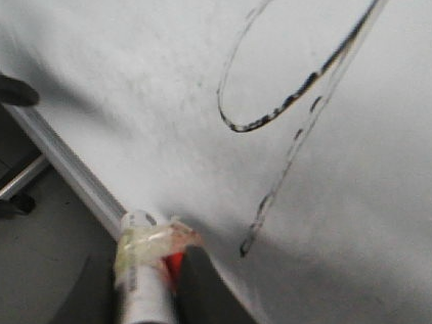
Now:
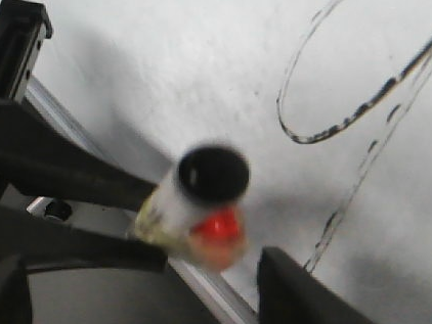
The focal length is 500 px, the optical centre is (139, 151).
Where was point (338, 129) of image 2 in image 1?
[269, 118]
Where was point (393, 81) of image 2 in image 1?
[315, 75]
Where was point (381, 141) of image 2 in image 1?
[305, 130]
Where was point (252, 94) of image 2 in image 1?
[195, 85]
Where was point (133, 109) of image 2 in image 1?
[88, 98]
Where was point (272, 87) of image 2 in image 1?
[213, 79]
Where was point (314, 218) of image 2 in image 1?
[249, 201]
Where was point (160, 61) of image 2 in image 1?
[113, 52]
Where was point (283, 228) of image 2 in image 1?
[222, 211]
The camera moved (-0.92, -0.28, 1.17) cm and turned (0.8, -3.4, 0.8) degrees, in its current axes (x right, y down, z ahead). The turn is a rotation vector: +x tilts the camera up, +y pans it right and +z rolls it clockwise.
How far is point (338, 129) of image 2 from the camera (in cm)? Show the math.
Match in image 1: (269, 118)
Lens distortion: small
Corrected for the turn = (269, 118) rotated by (-0.8, 3.4, -0.8) degrees = (301, 122)
Disparity in x = 301 - 338 = -37 px
Pixels from centre = 301 - 139 = 162 px
Depth = (focal length · move right - pixels from centre · move ahead) / disparity = (500 · (-0.92) - 162 · 1.17) / (-37) = (-460 - 189.54) / (-37) = -649.54 / (-37) = 17.6 cm
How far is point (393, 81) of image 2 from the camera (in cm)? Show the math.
Match in image 1: (315, 75)
Lens distortion: small
Corrected for the turn = (315, 75) rotated by (-0.8, 3.4, -0.8) degrees = (348, 78)
Disparity in x = 348 - 393 = -45 px
Pixels from centre = 348 - 139 = 209 px
Depth = (focal length · move right - pixels from centre · move ahead) / disparity = (500 · (-0.92) - 209 · 1.17) / (-45) = (-460 - 244.53) / (-45) = -704.53 / (-45) = 15.7 cm
